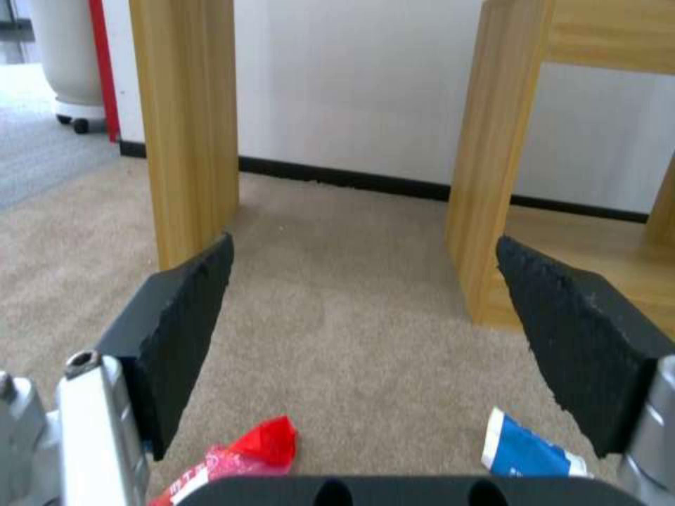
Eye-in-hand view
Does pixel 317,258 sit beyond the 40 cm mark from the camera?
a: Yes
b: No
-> a
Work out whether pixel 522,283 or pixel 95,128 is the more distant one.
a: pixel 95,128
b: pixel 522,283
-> a
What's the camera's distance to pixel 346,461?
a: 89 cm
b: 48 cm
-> b
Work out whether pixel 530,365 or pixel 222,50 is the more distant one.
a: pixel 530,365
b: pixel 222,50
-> b
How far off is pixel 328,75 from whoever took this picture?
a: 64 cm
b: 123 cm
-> b
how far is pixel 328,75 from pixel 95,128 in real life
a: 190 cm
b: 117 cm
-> b
